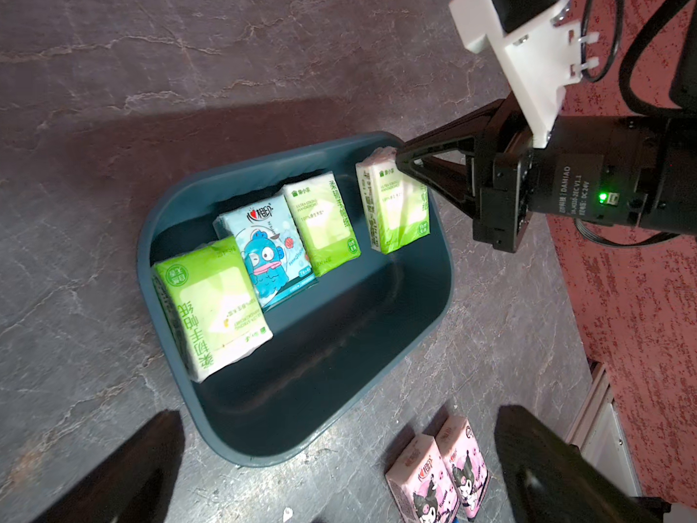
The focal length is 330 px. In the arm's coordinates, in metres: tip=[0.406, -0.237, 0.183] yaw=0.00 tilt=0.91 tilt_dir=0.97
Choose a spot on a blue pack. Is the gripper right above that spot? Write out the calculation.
Blue pack: at (261, 224)
Where the gripper would land: (209, 370)
Offset right in the image ≈ 0.028 m
Offset up in the image ≈ 0.091 m
Image right, in the arm's axes = (cos(yaw), sin(yaw)) = (cos(0.00), sin(0.00)) = (1.000, 0.000)
Image up, in the arm's axes = (-sin(yaw), cos(yaw)) = (0.000, 1.000)
Move = offset right × image right + offset up × image up = 0.028 × (1.000, 0.000) + 0.091 × (0.000, 1.000) = (0.028, 0.091) m
New position = tip + move = (0.406, -0.237) + (0.028, 0.091) = (0.434, -0.146) m
Length of the move = √(0.028² + 0.091²) = 0.095 m
Lined up (within 0.02 m)? 0.095 ≥ 0.02, so no
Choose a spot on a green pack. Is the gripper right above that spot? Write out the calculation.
Green pack: at (218, 326)
Where the gripper would land: (209, 370)
Offset right in the image ≈ 0.003 m
Offset up in the image ≈ 0.024 m
Image right, in the arm's axes = (cos(yaw), sin(yaw)) = (cos(0.00), sin(0.00)) = (1.000, 0.000)
Image up, in the arm's axes = (-sin(yaw), cos(yaw)) = (0.000, 1.000)
Move = offset right × image right + offset up × image up = 0.003 × (1.000, 0.000) + 0.024 × (0.000, 1.000) = (0.003, 0.024) m
New position = tip + move = (0.406, -0.237) + (0.003, 0.024) = (0.409, -0.213) m
Length of the move = √(0.003² + 0.024²) = 0.024 m
Lined up (within 0.02 m)? 0.024 ≥ 0.02, so no
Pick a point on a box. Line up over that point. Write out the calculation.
Box: at (417, 477)
Where the gripper would land: (209, 370)
Offset right in the image ≈ 0.192 m
Offset up in the image ≈ -0.099 m
Image right, in the arm's axes = (cos(yaw), sin(yaw)) = (cos(0.00), sin(0.00)) = (1.000, 0.000)
Image up, in the arm's axes = (-sin(yaw), cos(yaw)) = (0.000, 1.000)
Move = offset right × image right + offset up × image up = 0.192 × (1.000, 0.000) + (-0.099) × (0.000, 1.000) = (0.192, -0.099) m
New position = tip + move = (0.406, -0.237) + (0.192, -0.099) = (0.598, -0.336) m
Length of the move = √(0.192² + (-0.099)²) = 0.216 m
Lined up to begin with (within 0.02 m)? 0.216 ≥ 0.02, so no
